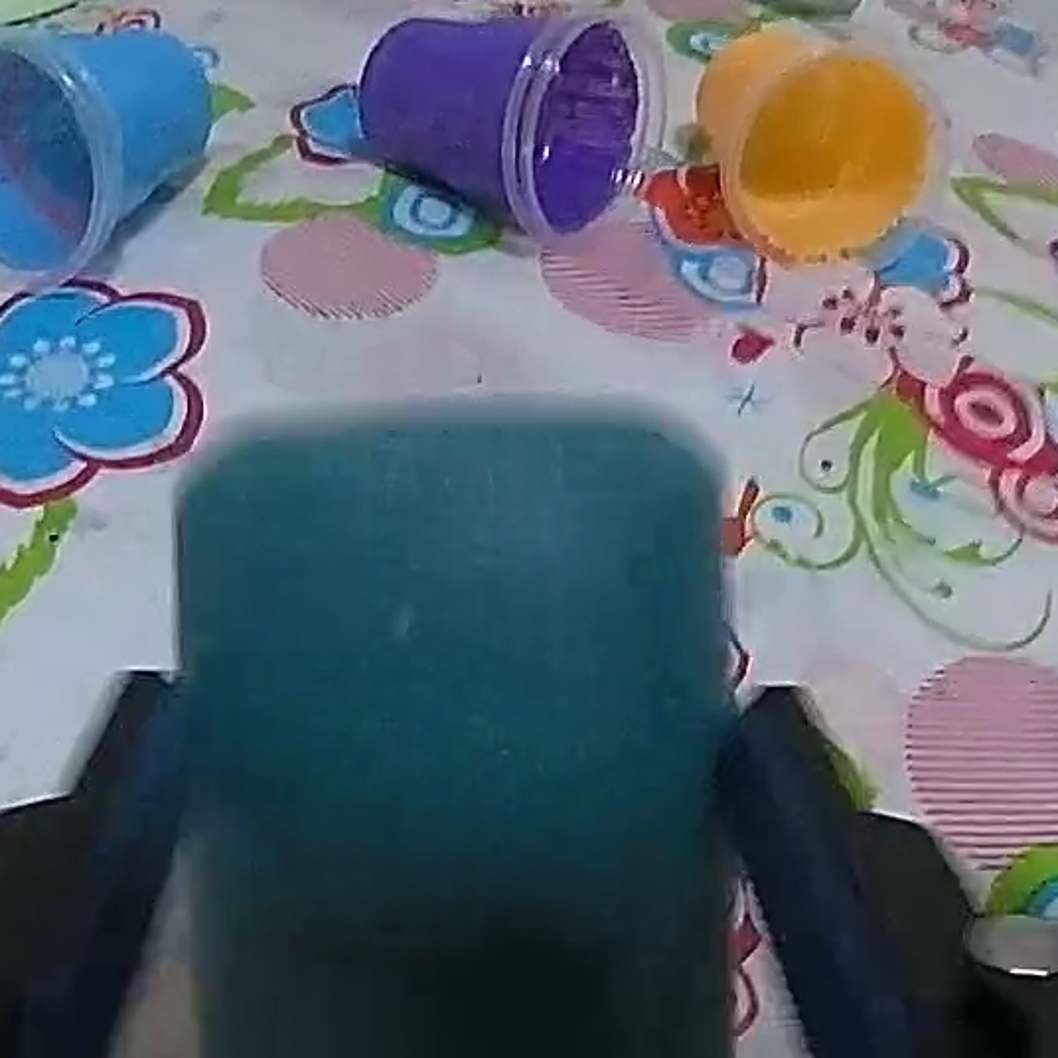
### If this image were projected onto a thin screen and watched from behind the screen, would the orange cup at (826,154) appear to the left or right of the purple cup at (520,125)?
left

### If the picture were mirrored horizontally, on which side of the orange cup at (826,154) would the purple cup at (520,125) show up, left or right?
right

